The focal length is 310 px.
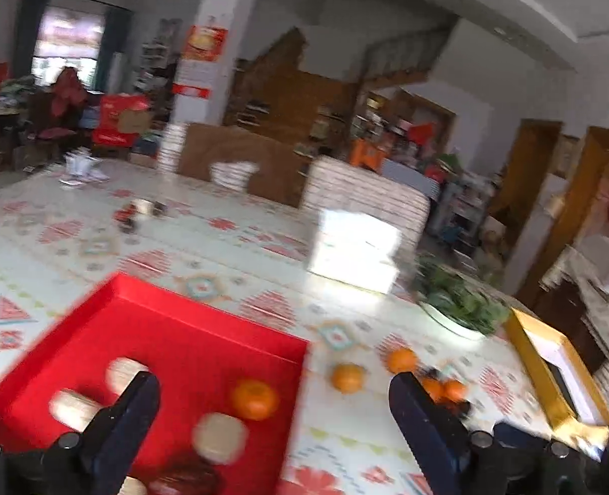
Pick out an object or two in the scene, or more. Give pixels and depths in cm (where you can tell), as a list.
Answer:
- dark red fruit (185, 481): 14.4 cm
- yellow-edged box (549, 372)
- white box (355, 251): 48.8 cm
- red tray (157, 302): 30.2 cm

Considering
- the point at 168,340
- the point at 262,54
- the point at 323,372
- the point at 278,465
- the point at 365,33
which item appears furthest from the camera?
the point at 365,33

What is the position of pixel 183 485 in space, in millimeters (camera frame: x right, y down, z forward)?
(-75, 149, 141)

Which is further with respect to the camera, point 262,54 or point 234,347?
point 262,54

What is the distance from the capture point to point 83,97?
2466mm

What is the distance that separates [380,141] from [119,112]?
7.877 feet

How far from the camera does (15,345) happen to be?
0.632ft

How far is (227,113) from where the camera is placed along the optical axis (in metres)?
3.121

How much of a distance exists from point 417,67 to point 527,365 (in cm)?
484.0

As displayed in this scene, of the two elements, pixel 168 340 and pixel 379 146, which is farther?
pixel 379 146

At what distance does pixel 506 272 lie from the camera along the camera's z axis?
2.811 m

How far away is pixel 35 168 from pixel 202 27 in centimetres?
214.0

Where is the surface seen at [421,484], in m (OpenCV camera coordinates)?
(0.117, 0.214, 0.211)

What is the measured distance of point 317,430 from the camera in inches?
9.58

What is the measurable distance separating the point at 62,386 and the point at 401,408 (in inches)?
10.42

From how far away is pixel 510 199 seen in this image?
317.3 centimetres

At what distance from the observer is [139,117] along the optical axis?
88.80 inches

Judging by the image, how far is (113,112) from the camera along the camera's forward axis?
2.140m
